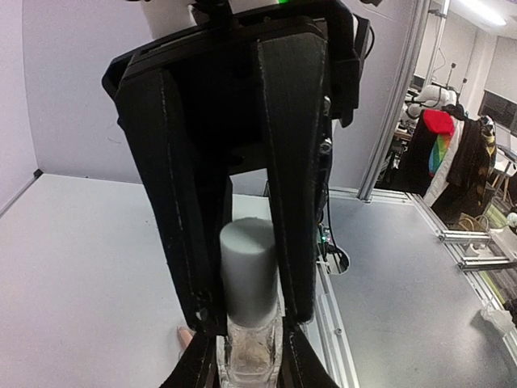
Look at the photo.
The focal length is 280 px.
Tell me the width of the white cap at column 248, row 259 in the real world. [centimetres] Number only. 1.5
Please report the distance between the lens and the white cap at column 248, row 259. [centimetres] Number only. 6.7
